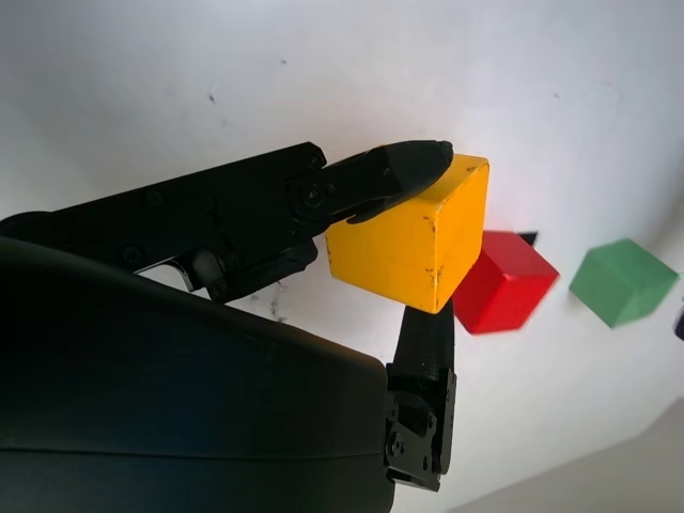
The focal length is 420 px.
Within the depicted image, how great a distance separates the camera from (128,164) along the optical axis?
0.172 meters

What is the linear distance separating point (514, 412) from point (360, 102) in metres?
0.482

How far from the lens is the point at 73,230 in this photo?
6.9cm

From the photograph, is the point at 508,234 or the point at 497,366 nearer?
the point at 508,234

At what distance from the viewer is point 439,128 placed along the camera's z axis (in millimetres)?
214

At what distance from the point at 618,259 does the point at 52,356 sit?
0.379m

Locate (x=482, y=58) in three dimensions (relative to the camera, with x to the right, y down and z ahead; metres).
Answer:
(0.062, -0.095, 0.198)

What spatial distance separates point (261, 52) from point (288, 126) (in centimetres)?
3.2

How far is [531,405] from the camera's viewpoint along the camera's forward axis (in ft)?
1.778

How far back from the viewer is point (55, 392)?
0.047 m

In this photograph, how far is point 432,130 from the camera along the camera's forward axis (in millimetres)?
213

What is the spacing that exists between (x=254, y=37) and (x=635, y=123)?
24.3 centimetres

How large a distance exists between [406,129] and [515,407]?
445mm

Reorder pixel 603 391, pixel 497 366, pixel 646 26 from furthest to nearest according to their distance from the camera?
pixel 603 391 → pixel 497 366 → pixel 646 26

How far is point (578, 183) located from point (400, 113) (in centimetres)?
15.4

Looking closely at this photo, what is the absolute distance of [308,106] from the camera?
0.183 m

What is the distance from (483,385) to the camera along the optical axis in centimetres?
44.1

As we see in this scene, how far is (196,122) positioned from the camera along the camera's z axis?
170mm

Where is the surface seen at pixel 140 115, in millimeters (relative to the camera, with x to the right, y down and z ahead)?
(-82, -55, 162)

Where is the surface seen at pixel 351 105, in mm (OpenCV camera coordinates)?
(0, -69, 189)

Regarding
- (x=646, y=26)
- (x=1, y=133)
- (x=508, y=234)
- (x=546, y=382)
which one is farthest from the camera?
(x=546, y=382)

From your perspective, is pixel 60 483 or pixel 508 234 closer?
pixel 60 483

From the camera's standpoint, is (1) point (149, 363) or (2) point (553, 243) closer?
(1) point (149, 363)
